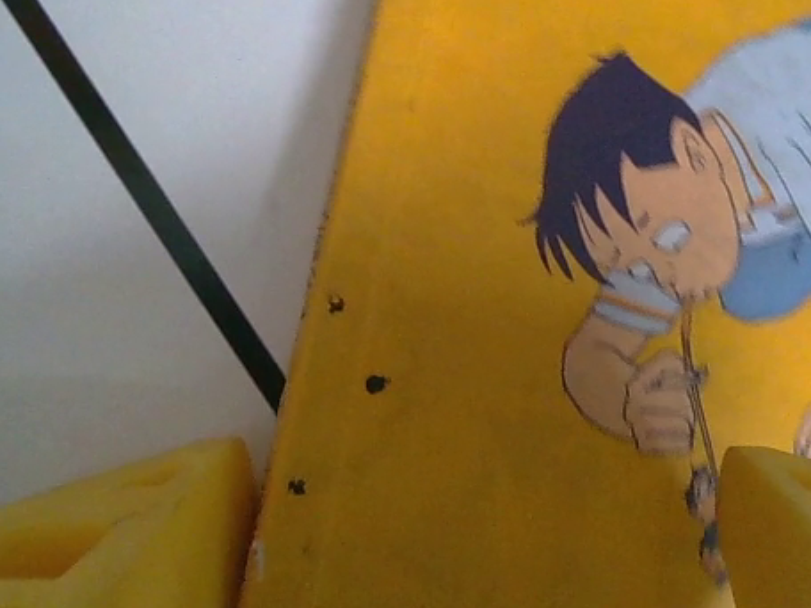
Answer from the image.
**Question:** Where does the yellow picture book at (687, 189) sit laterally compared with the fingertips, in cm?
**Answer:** 3.0cm to the right.

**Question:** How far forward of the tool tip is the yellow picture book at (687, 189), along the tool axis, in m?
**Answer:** Approximately 0.027m.

